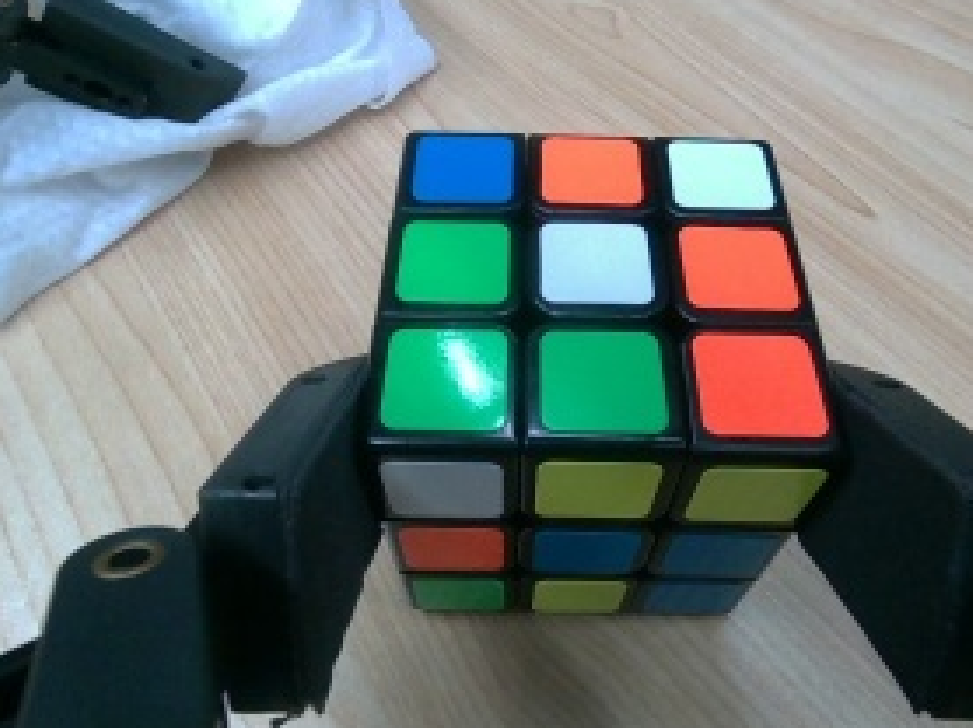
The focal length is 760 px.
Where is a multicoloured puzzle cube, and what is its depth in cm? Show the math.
Location: (603, 439)
Edge pixels: (372, 372), (824, 372)
Size in the image = 824 − 372 = 452 px
Real size ≈ 4.7 cm
Depth = focal length × real size / size in the image = 760 × 4.7 / 452 = 7.9 cm
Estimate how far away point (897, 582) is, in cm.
7.4
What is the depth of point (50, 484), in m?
0.146
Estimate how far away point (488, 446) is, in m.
0.075
